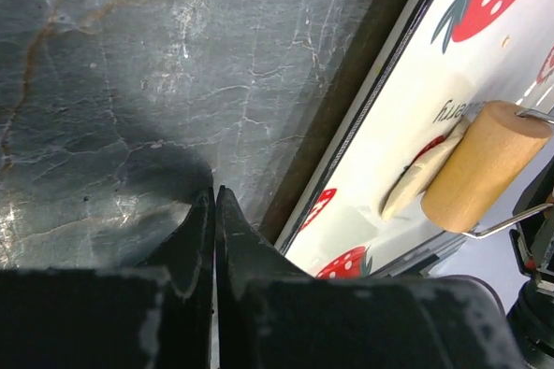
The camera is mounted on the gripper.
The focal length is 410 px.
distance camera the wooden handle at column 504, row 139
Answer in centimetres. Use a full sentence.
From the viewpoint of this photo, the wooden handle at column 504, row 139 is 25.3 cm away.
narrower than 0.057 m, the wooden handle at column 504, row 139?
Yes
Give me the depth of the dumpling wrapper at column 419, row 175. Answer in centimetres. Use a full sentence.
The dumpling wrapper at column 419, row 175 is at a depth of 27.3 cm.
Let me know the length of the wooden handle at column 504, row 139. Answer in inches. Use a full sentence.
At full length, the wooden handle at column 504, row 139 measures close to 3.7 in.
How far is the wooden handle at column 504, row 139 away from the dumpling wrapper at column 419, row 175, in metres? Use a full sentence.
The actual distance between the wooden handle at column 504, row 139 and the dumpling wrapper at column 419, row 175 is close to 0.054 m.
